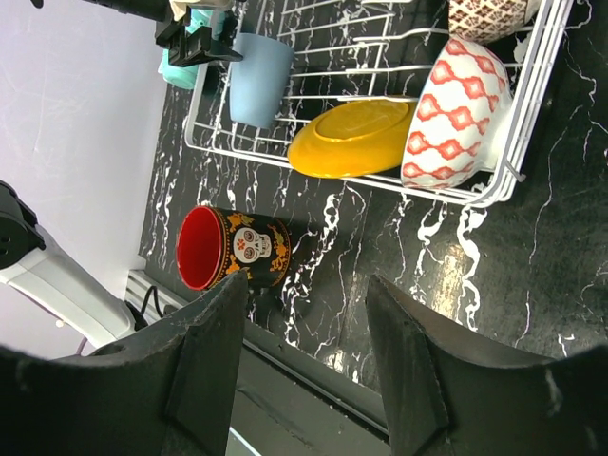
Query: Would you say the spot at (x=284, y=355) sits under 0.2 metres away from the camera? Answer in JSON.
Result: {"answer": false}
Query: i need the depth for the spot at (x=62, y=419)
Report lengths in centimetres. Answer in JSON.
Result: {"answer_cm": 4.5}
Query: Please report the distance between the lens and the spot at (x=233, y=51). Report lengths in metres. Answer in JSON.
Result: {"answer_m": 0.425}
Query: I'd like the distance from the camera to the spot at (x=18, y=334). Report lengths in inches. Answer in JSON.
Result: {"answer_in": 28.9}
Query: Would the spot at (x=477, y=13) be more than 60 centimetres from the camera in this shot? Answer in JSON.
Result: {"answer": false}
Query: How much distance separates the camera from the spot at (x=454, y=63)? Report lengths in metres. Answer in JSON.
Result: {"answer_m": 0.236}
